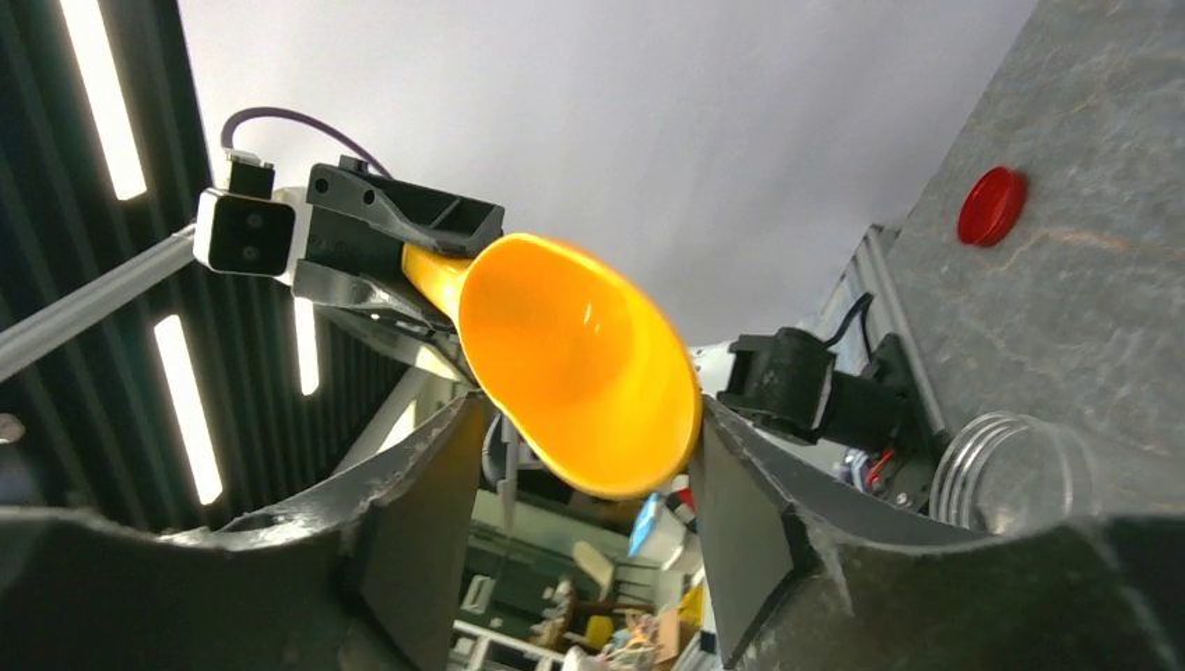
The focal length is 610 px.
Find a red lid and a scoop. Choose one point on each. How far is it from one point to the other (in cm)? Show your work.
Red lid: pixel (994, 203), depth: about 46.9 cm
Scoop: pixel (573, 348), depth: about 17.7 cm
Gap in the image plane: about 33.9 cm
Depth gap = 46.9 - 17.7 = 29.2 cm
Total distance = sqrt(gap in the image plane^2 + depth gap^2) = sqrt(33.9^2 + 29.2^2) = 44.7 cm
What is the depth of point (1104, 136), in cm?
38.5
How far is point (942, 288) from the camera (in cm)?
52.5
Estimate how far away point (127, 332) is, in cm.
248.7
